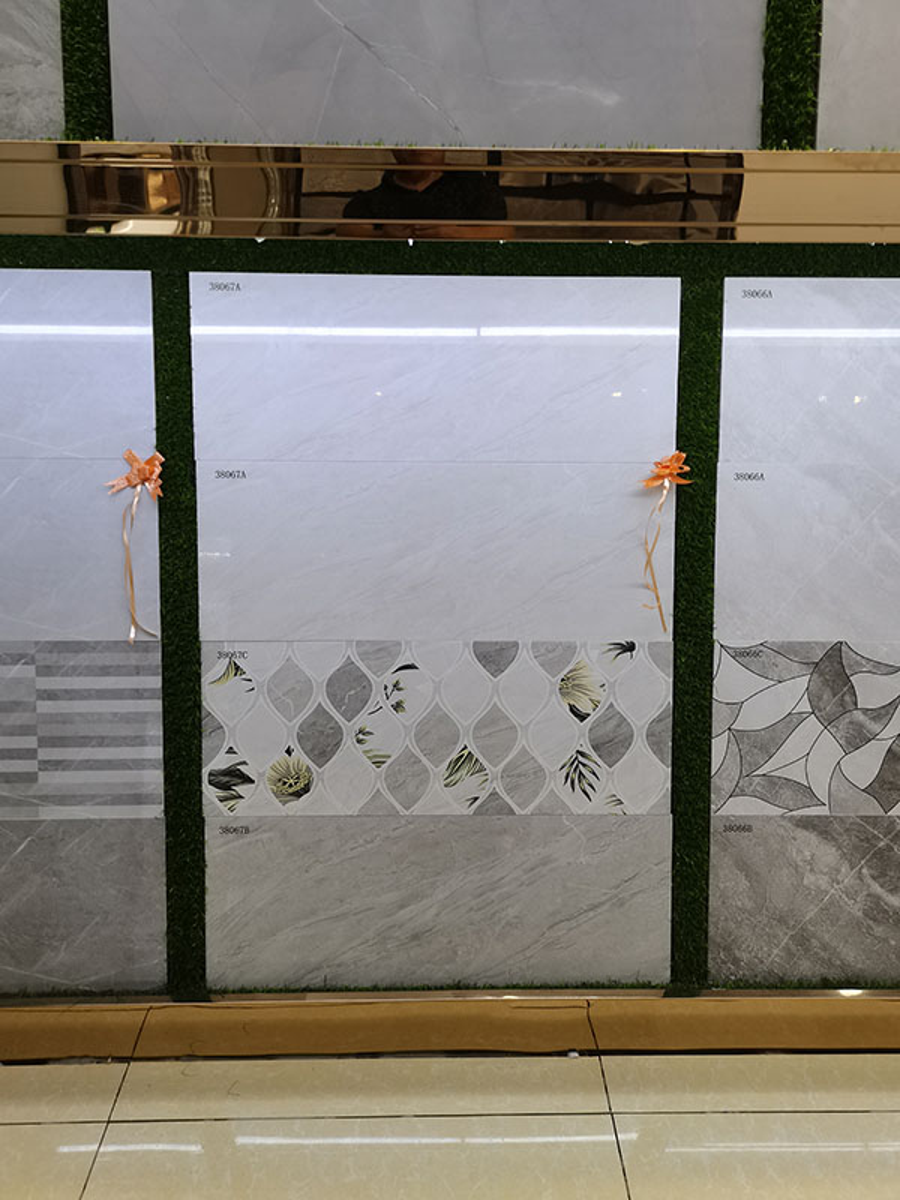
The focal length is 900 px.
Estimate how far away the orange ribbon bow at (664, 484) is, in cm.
148.3
